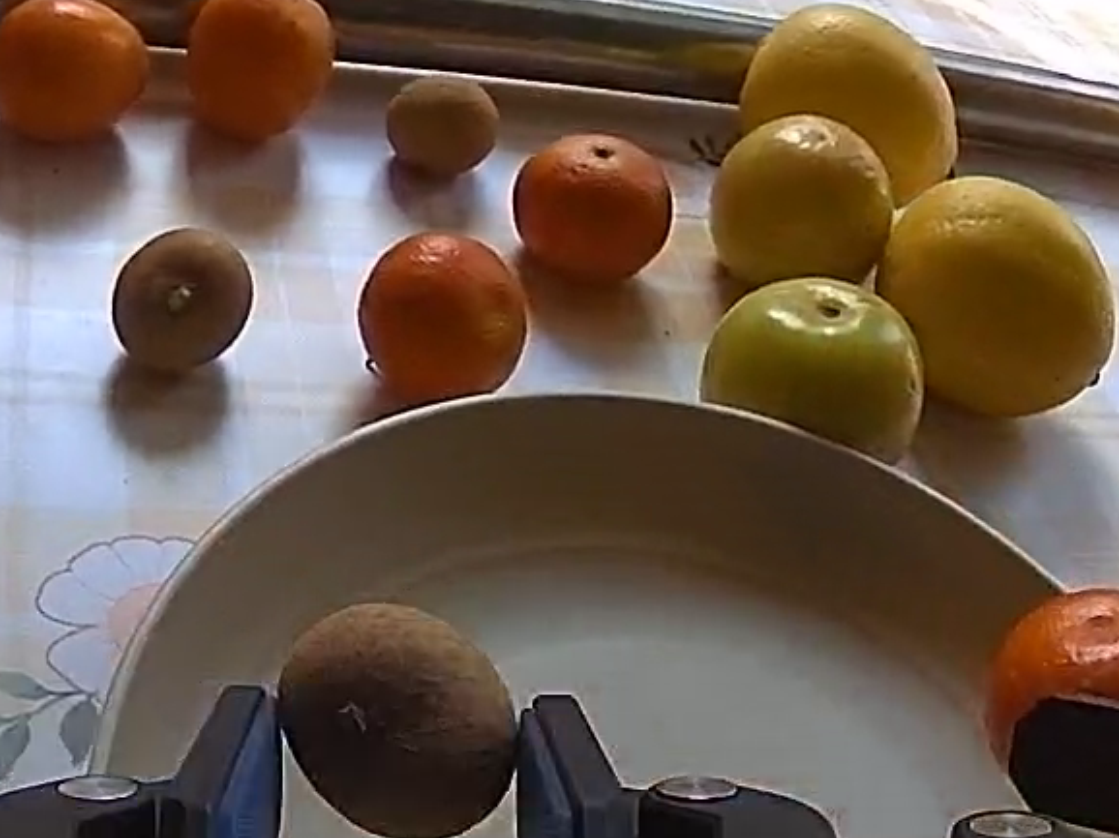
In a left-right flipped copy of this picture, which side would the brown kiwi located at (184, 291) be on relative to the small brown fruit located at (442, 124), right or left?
right
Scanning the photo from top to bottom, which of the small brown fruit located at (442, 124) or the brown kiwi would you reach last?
the brown kiwi
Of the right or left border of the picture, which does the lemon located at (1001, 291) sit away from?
left
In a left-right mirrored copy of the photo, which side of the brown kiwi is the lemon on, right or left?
left
